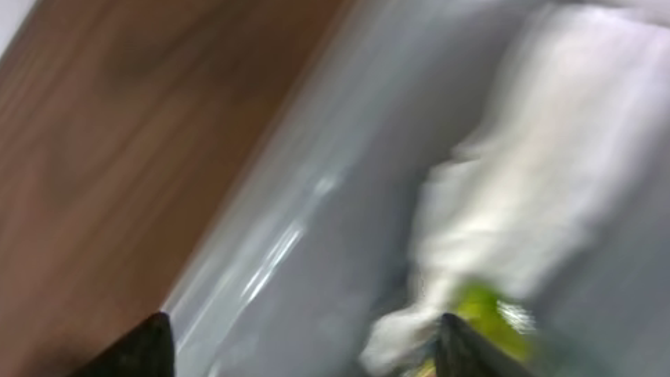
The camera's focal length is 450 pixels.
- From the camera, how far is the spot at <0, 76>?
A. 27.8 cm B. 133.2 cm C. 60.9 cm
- A
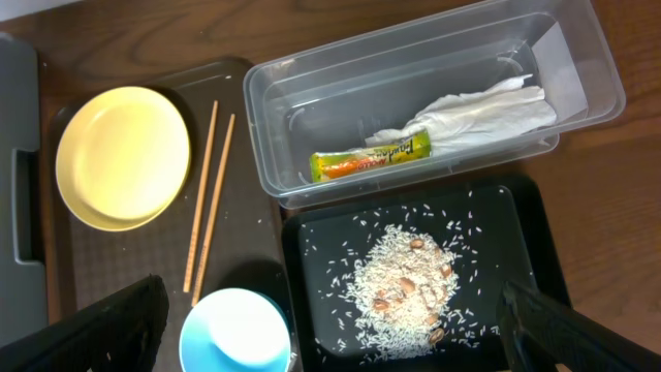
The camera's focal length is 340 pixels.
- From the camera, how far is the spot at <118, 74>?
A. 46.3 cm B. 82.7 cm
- A
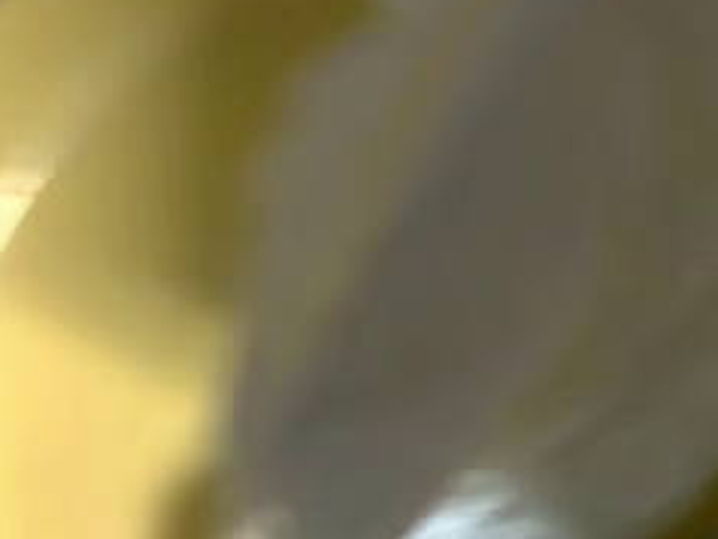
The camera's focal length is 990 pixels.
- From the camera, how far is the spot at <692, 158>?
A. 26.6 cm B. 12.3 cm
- B
